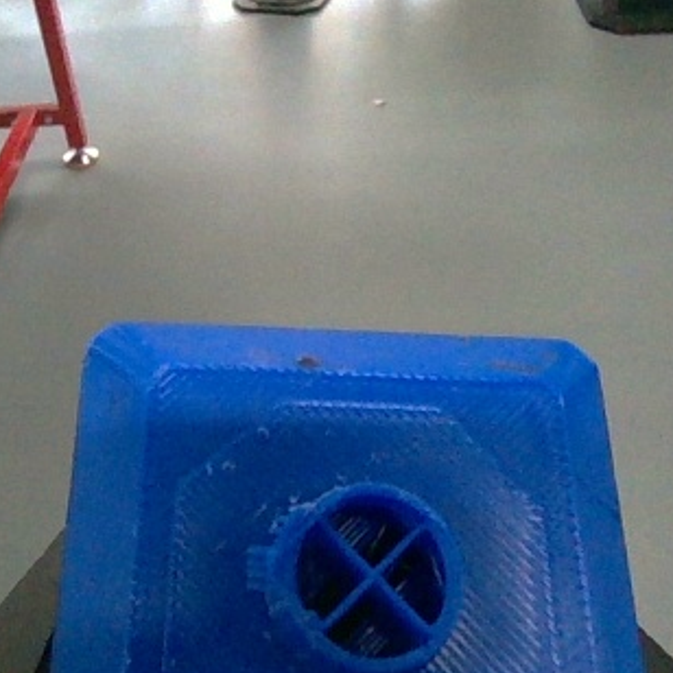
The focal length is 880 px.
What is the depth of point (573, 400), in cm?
7.0
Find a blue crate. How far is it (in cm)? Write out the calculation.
Pixel: (346, 617)
Edges: (64, 581), (628, 581)
Size in pixels = 628 - 64 = 564 px
Physical size ≈ 4.3 cm
Depth = focal length * physical size / size in pixels = 880 * 4.3 / 564 = 6.7 cm
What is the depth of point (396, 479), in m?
0.066
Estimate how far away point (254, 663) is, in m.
0.063
